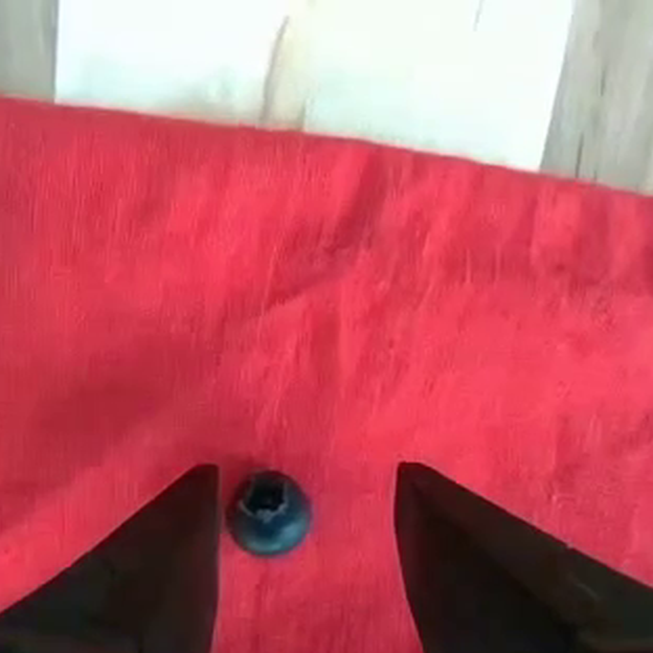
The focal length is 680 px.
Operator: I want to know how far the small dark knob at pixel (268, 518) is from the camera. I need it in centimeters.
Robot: 11.6 centimeters
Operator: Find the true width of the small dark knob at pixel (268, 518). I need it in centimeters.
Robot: 1.3 centimeters
